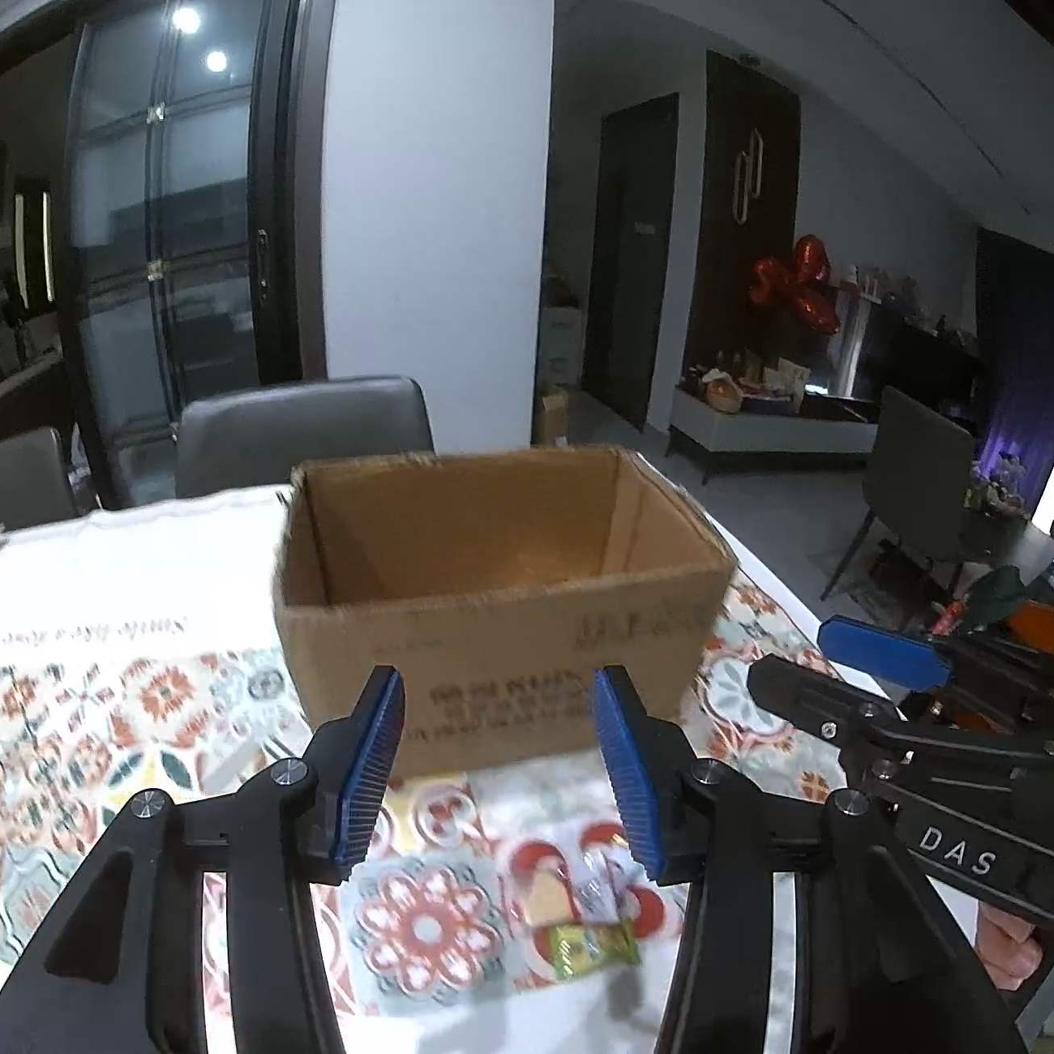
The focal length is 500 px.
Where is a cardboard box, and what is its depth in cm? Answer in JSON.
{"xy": [497, 576], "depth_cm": 38.9}
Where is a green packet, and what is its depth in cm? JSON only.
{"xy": [578, 949], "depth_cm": 19.5}
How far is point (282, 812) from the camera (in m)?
0.07
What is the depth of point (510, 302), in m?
1.26
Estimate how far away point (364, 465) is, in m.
0.31
